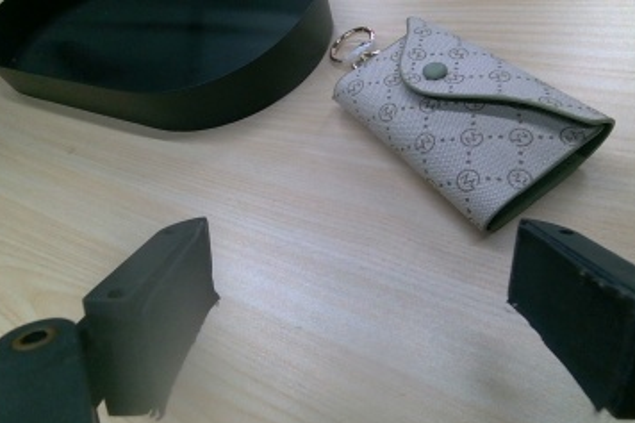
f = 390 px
### Looking at the picture, what's the actual width of the key pouch near [473, 125]? A rough figure will do.
6cm

### From where this photo was taken, how far away is the key pouch near [473, 125]? A rough figure will do.
15cm

